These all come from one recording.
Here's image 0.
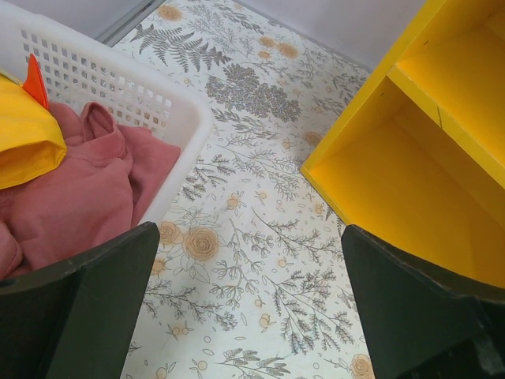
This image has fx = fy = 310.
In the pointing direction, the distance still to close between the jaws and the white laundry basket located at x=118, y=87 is 8 in.
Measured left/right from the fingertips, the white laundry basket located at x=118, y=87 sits 5 in left.
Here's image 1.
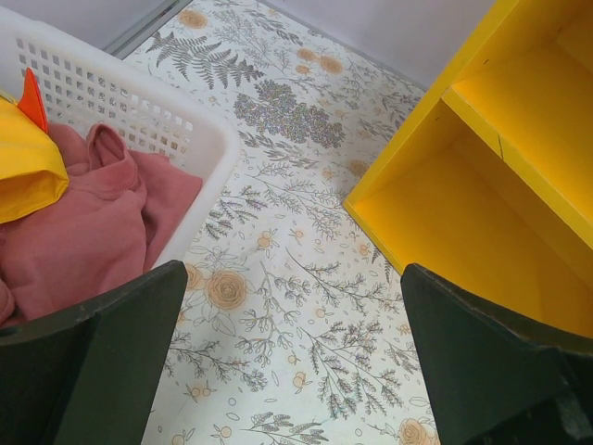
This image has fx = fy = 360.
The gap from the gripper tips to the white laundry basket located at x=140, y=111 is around 10 in.
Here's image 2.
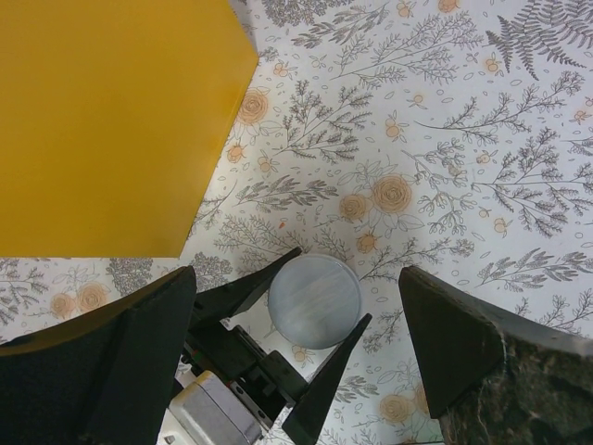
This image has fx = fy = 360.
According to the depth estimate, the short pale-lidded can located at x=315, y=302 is 11 in from the camera.
